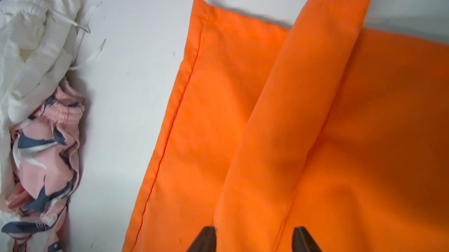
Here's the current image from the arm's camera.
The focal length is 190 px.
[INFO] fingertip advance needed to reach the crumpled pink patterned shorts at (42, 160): 14.7 centimetres.
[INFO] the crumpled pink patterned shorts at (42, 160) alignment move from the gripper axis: Left 28.9 centimetres and down 6.2 centimetres.
